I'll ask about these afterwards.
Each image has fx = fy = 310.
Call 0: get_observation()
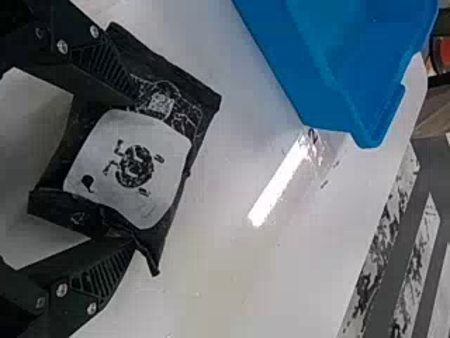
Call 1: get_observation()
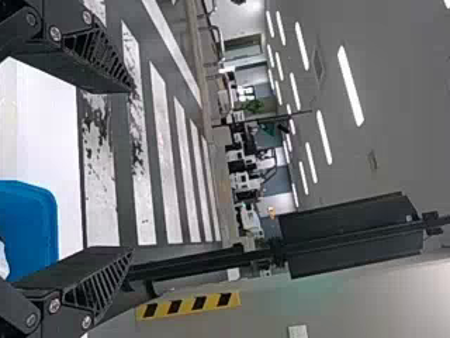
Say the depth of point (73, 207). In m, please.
0.63 m
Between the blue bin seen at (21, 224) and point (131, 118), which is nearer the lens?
the blue bin seen at (21, 224)
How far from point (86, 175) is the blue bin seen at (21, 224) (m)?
1.72 m
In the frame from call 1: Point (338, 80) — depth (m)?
5.28 m
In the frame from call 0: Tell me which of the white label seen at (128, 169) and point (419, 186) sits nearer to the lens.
the white label seen at (128, 169)
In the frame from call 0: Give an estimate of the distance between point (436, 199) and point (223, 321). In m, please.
3.38 m
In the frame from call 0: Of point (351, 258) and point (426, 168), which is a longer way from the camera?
point (426, 168)
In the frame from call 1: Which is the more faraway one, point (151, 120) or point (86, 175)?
point (151, 120)
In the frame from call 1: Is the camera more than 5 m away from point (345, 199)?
yep
